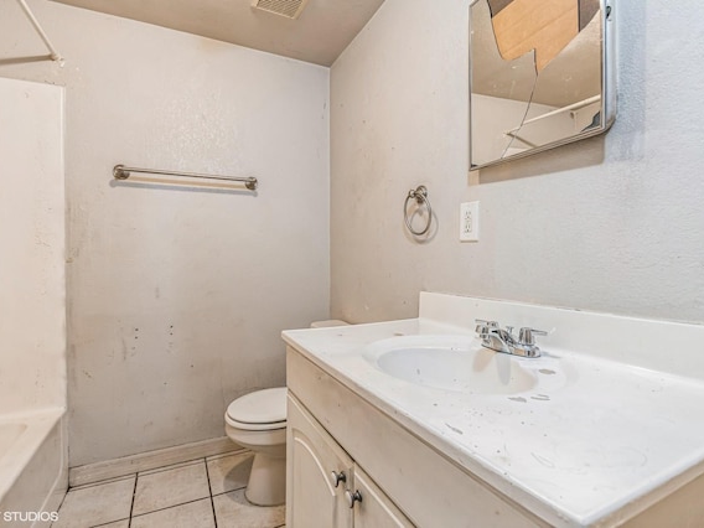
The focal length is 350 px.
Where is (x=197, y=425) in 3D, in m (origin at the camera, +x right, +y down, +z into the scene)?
(-0.80, 0.84, 1.84)

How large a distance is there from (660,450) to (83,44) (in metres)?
2.35

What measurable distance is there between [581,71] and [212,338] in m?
1.86

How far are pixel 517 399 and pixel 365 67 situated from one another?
1.70m

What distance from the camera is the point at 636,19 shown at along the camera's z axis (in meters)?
0.73

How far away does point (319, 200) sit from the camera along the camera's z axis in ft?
6.98

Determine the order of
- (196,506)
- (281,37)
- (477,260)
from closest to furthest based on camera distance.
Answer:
1. (477,260)
2. (196,506)
3. (281,37)

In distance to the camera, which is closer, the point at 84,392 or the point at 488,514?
the point at 488,514

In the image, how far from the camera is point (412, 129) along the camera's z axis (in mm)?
1412

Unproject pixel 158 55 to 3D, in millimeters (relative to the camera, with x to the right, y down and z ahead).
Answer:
(-966, -1041, 1760)

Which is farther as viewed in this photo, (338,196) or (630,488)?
(338,196)

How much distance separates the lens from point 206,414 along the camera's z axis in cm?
186

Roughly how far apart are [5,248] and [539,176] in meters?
2.01

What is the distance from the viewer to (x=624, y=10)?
752 millimetres

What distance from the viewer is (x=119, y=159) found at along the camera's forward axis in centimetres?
169

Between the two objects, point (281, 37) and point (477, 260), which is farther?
point (281, 37)

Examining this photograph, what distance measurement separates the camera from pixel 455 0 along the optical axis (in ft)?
3.91

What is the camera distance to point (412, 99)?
1.41 metres

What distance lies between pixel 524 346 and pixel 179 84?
195cm

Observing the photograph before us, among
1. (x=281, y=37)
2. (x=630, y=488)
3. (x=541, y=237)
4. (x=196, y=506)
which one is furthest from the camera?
(x=281, y=37)

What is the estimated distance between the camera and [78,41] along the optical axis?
1.62 meters

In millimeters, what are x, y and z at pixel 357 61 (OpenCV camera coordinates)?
(30, -1048, 1825)

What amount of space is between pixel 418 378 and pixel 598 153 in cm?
68
